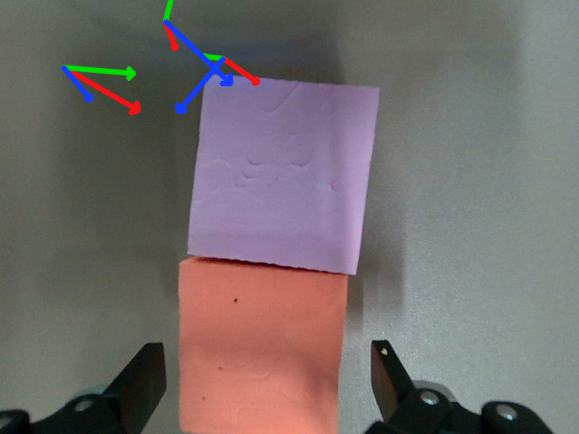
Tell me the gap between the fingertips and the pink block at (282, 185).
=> 8.4cm
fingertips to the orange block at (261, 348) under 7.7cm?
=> Yes
